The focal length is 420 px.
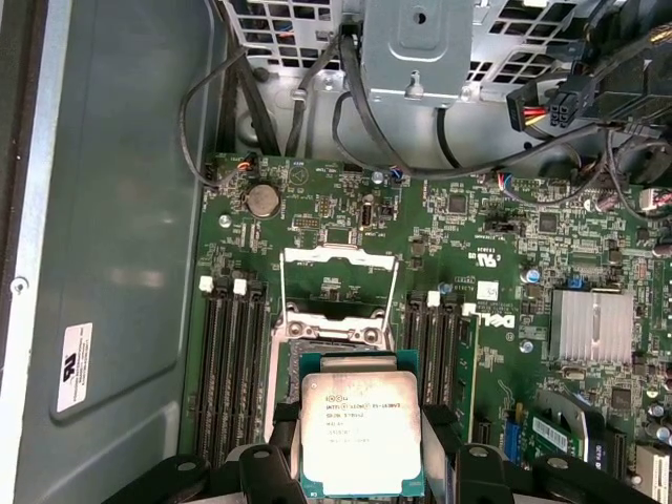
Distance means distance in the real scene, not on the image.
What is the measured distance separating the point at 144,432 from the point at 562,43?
305mm

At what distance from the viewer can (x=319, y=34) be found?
0.769 ft

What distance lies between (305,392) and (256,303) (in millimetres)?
118

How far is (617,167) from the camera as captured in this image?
256 mm

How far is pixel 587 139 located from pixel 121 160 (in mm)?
273

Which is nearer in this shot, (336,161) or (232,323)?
(232,323)

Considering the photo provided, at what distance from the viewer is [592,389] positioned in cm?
25.6

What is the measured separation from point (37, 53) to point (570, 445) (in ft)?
0.836

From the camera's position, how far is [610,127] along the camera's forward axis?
236 millimetres

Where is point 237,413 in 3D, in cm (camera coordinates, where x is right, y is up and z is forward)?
(-6.0, -9.6, 25.4)

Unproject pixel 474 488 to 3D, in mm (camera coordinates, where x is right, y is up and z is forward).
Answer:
(30, -51, 91)

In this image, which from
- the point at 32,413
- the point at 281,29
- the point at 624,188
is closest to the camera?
the point at 32,413

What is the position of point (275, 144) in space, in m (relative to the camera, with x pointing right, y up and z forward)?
(-0.040, 0.076, 0.278)

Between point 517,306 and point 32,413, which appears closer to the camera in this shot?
point 32,413

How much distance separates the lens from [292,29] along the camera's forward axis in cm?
23.3

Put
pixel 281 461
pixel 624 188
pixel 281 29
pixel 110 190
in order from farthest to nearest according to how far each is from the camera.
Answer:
pixel 624 188
pixel 281 29
pixel 110 190
pixel 281 461

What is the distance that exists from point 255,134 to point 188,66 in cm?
6.2

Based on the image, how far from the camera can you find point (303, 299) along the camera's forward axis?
26.1 cm

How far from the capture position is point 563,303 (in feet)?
0.817

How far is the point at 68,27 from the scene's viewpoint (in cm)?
12.2

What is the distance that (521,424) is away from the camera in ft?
0.792

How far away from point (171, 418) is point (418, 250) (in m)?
0.184
